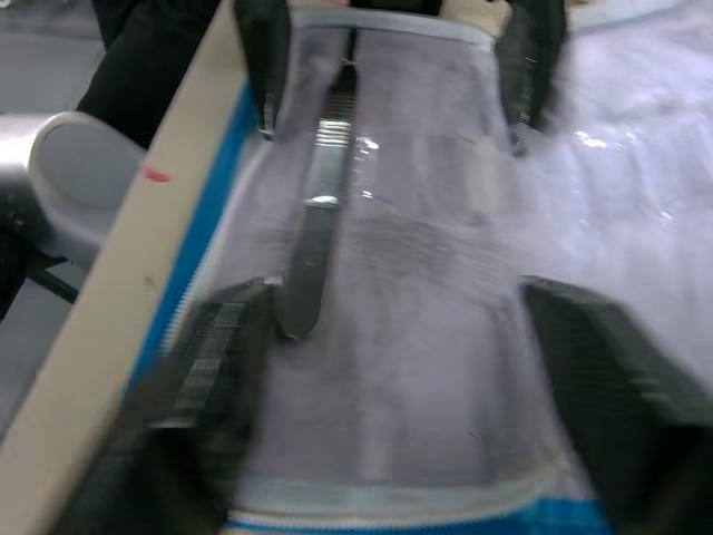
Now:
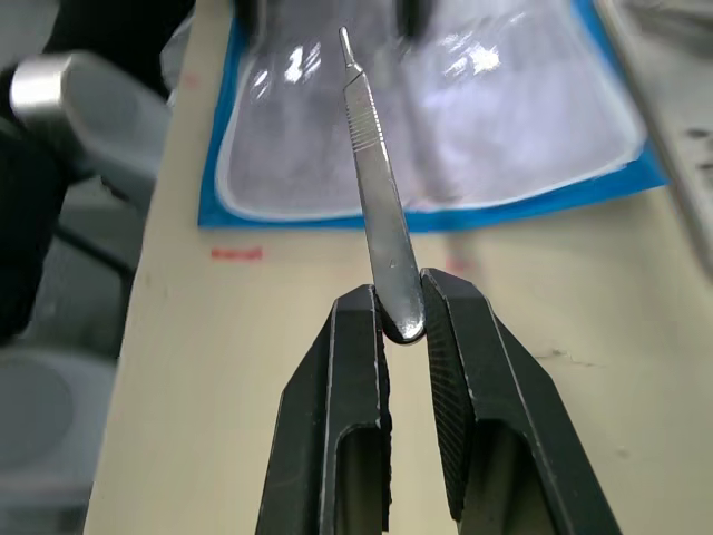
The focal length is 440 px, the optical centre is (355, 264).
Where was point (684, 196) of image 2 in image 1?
out of view
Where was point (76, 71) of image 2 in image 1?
[58, 133]
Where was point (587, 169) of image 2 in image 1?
out of view
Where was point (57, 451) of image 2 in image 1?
out of view
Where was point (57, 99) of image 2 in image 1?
[24, 166]
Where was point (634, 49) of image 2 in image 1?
out of view
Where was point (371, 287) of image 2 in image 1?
on the gripper
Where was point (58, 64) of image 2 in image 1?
[36, 122]
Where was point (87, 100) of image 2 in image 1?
[67, 169]
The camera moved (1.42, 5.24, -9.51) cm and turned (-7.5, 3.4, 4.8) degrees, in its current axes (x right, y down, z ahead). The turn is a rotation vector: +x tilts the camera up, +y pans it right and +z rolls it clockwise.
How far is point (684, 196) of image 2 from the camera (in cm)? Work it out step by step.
Same point in image 1: out of view, so can't triangulate
Depth ≈ 21.1 cm
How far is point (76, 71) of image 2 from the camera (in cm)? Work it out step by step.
Same point in image 1: (58, 133)
Lens distortion: small
With the camera's turn undone = (58, 133) rotated by (7.5, -3.4, -4.8) degrees = (-11, 89)
Parallax in x = -11 - 76 = -87 px
Pixels from centre = -11 - 355 = -366 px
Depth = (focal length × move right - pixels from centre × move ahead) / parallax = (440 × 1.42 - (-366) × (-9.51)) / (-87) = (624.8 - 3480.66) / (-87) = -2855.86 / (-87) = 32.8 cm
